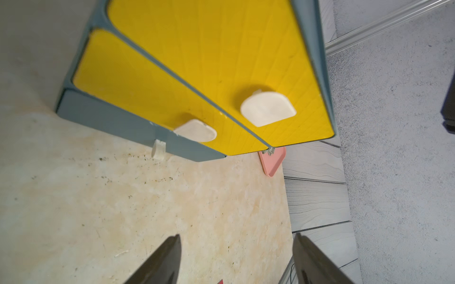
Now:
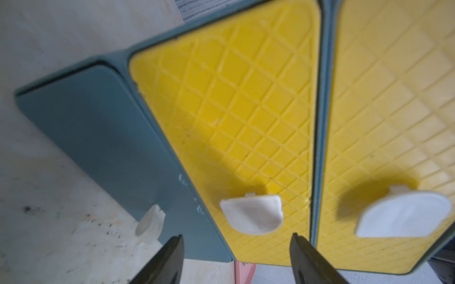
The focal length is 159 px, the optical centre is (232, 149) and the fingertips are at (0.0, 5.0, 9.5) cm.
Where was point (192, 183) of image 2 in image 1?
[157, 124]
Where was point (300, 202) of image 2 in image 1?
[219, 115]
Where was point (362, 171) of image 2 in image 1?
[226, 90]
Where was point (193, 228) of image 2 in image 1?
[185, 146]
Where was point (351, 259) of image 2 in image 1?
[288, 137]
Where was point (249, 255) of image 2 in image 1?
[230, 150]
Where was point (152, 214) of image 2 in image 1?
[156, 145]
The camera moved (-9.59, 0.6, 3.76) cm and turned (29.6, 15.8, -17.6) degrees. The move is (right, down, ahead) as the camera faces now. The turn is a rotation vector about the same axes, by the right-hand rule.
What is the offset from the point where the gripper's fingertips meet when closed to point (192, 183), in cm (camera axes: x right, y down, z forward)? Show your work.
Same point in image 1: (157, 124)
Lens distortion: small
Without the rotation = (157, 124) rotated by (-29.6, -15.8, 17.6) degrees = (92, 176)
Disparity in x = 92 - 192 = -100 px
Pixels from centre = 92 - 232 = -140 px
Depth = (focal length * move right - pixels from centre * move ahead) / disparity = (159 * (-9.59) - (-140) * 3.76) / (-100) = (-1524.81 - (-526.4)) / (-100) = -998.41 / (-100) = 10.0 cm
Right of the camera = (x - centre x) * depth / focal length = (192 - 232) * 10.0 / 159 = -2.5 cm
Down from the camera = (y - centre y) * depth / focal length = (183 - 149) * 10.0 / 159 = 2.1 cm
From the fingertips = (right, down, depth) - fingertips = (-2.5, 2.1, 10.0) - (0.0, 5.0, 9.5) = (-2.5, -2.9, 0.5) cm
If I closed now, would that point be between the fingertips? no
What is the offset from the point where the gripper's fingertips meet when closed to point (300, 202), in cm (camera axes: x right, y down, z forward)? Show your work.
Same point in image 1: (219, 115)
Lens distortion: small
Without the rotation = (219, 115) rotated by (-29.6, -15.8, 17.6) degrees = (170, 189)
Disparity in x = 170 - 300 = -130 px
Pixels from centre = 170 - 232 = -62 px
Depth = (focal length * move right - pixels from centre * move ahead) / disparity = (159 * (-9.59) - (-62) * 3.76) / (-130) = (-1524.81 - (-233.12)) / (-130) = -1291.69 / (-130) = 9.9 cm
Right of the camera: about 4.2 cm
Down from the camera: about 3.1 cm
From the fingertips = (right, down, depth) - fingertips = (4.2, 3.1, 9.9) - (0.0, 5.0, 9.5) = (4.2, -1.9, 0.4) cm
If I closed now, would that point be between the fingertips? maybe
